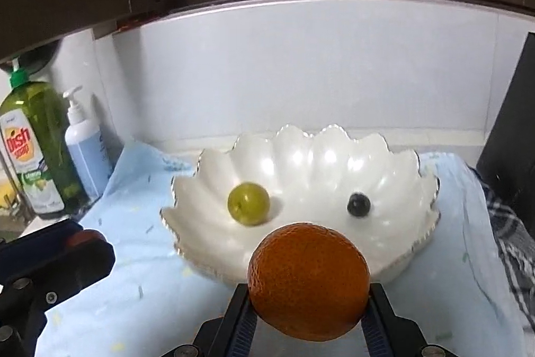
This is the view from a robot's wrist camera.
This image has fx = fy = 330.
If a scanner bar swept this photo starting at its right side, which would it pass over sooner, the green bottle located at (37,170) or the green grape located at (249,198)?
the green grape

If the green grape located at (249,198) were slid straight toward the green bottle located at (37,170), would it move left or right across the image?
left

